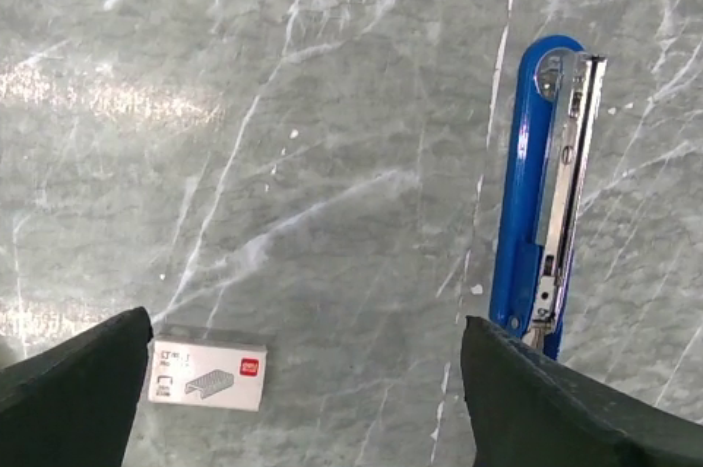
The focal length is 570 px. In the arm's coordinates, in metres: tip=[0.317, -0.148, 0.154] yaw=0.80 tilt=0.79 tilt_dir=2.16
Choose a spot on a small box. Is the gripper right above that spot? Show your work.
Small box: pixel (193, 372)
Spot straight below the gripper: (258, 263)
Offset right in the image ≈ -0.033 m
Offset up in the image ≈ -0.050 m
Image right, in the arm's axes = (cos(yaw), sin(yaw)) = (cos(0.80), sin(0.80)) = (0.697, 0.717)
Image up, in the arm's axes = (-sin(yaw), cos(yaw)) = (-0.717, 0.697)
Move = offset right × image right + offset up × image up = -0.033 × (0.697, 0.717) + (-0.050) × (-0.717, 0.697) = (0.013, -0.059) m
Target = tip + move = (0.317, -0.148) + (0.013, -0.059) = (0.330, -0.207) m
Distance to move = √(0.013² + (-0.059)²) = 0.060 m
Lined up (within 0.02 m)? 0.060 ≥ 0.02, so no
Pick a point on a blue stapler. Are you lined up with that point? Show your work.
Blue stapler: pixel (557, 76)
Spot straight below the gripper: (258, 263)
Offset right in the image ≈ 0.147 m
Offset up in the image ≈ 0.094 m
Image right, in the arm's axes = (cos(yaw), sin(yaw)) = (cos(0.80), sin(0.80)) = (0.697, 0.717)
Image up, in the arm's axes = (-sin(yaw), cos(yaw)) = (-0.717, 0.697)
Move = offset right × image right + offset up × image up = 0.147 × (0.697, 0.717) + 0.094 × (-0.717, 0.697) = (0.035, 0.171) m
Target = tip + move = (0.317, -0.148) + (0.035, 0.171) = (0.352, 0.023) m
Distance to move = √(0.035² + 0.171²) = 0.175 m
Lined up (within 0.02 m)? 0.175 ≥ 0.02, so no
